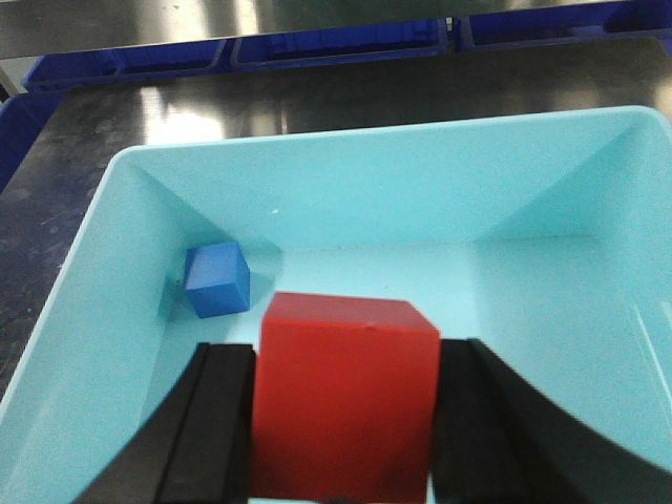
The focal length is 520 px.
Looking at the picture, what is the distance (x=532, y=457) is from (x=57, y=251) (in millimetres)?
406

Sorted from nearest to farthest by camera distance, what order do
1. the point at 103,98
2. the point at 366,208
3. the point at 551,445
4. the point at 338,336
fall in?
the point at 551,445, the point at 338,336, the point at 366,208, the point at 103,98

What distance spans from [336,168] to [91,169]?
258 millimetres

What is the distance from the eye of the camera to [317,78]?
0.518 meters

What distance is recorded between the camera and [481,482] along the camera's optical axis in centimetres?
7.3

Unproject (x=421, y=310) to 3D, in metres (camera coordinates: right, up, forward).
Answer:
(0.056, -0.049, 0.333)

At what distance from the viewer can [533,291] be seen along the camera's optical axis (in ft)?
1.088

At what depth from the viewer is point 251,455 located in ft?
0.320

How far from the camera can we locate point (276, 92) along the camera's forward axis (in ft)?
1.671

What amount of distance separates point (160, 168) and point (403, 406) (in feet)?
0.886

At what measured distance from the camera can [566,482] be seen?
0.065 meters

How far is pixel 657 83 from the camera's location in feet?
1.455

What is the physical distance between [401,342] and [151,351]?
0.892 ft

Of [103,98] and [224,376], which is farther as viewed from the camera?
[103,98]

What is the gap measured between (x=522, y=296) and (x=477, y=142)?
104 mm

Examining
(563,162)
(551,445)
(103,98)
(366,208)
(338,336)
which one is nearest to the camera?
(551,445)

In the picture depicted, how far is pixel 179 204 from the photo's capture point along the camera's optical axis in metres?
0.348

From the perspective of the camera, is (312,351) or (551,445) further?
(312,351)

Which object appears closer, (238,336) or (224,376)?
(224,376)

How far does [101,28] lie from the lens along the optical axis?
0.491 meters

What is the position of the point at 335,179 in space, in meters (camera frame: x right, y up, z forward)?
(0.001, 0.035, 0.324)

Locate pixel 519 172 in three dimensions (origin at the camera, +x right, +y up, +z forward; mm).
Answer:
(113, 38, 315)

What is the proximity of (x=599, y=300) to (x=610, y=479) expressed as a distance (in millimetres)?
286
